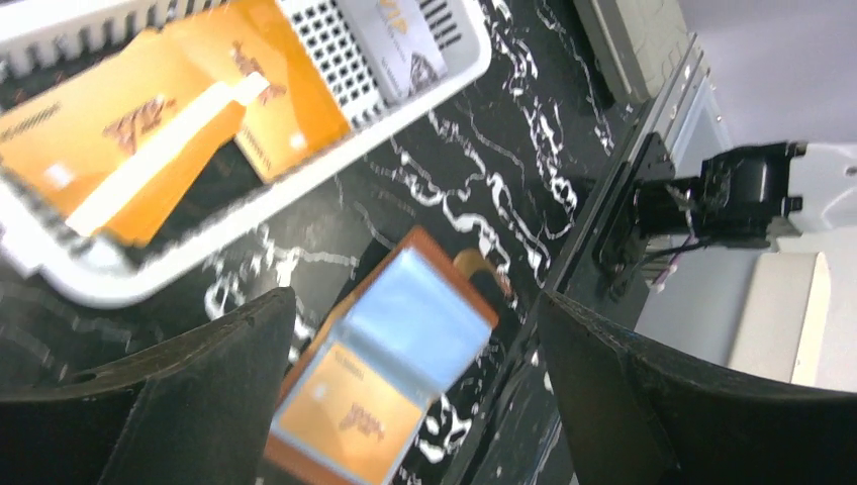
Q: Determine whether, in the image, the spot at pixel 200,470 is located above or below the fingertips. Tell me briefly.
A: The spot at pixel 200,470 appears below the fingertips in the image.
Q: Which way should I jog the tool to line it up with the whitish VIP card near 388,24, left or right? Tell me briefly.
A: To reach the whitish VIP card near 388,24, the hand has to go left.
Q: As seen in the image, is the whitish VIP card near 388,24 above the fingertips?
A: Yes.
